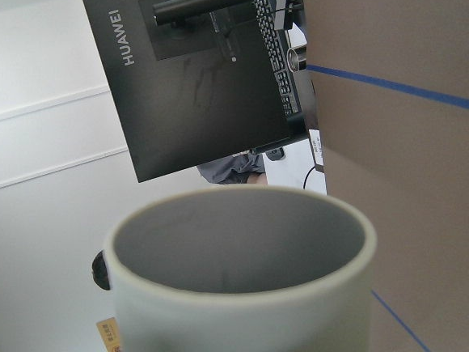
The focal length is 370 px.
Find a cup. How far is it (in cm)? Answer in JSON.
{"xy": [241, 267], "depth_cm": 15.3}
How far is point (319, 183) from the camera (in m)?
1.026
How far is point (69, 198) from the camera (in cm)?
258.4
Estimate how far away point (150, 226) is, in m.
0.142
